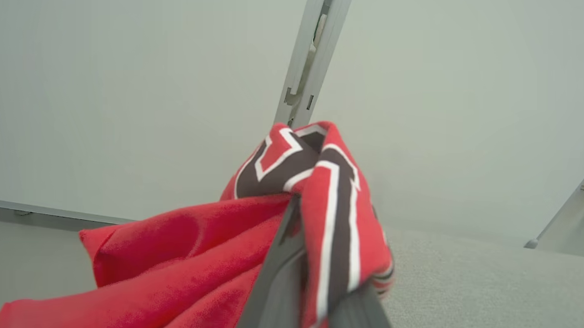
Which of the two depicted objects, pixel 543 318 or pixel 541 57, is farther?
pixel 541 57

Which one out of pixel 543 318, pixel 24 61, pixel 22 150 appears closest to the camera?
pixel 543 318

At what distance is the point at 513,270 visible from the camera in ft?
1.733

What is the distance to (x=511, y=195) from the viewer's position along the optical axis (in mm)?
951

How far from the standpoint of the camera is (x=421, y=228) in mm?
959

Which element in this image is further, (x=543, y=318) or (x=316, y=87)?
(x=316, y=87)

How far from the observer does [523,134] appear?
84.4 centimetres

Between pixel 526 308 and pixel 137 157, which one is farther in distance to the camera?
pixel 137 157

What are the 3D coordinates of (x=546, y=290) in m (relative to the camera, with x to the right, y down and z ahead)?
(0.439, 0.219, 0.498)

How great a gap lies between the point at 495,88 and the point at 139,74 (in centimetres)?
83.8

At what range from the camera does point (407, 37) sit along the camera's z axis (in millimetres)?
679

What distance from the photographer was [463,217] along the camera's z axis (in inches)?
37.90

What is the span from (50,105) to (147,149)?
0.202 m

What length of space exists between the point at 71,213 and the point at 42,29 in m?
0.446

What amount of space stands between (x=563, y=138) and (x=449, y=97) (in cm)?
43.7

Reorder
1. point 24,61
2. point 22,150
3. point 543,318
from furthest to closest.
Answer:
point 22,150, point 24,61, point 543,318

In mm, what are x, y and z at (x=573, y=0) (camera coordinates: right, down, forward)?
(665, -387, 688)

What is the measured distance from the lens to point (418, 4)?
650 mm

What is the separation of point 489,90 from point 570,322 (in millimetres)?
548

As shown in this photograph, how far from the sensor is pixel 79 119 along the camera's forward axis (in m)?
0.658

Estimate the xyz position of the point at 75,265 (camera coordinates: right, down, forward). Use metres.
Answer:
(-0.486, 0.227, 0.686)

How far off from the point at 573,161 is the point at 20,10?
1.451 meters

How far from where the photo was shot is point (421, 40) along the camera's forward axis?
686 mm
